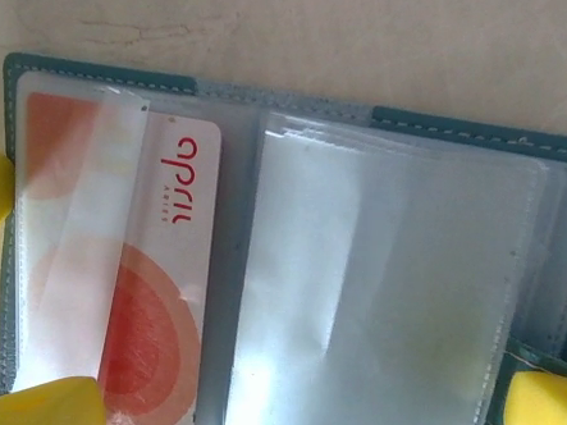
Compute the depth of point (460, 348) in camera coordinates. 10.1 centimeters
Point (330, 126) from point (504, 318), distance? 5.2 centimeters
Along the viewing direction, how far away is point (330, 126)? 10.4 centimeters
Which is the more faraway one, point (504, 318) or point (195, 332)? point (195, 332)
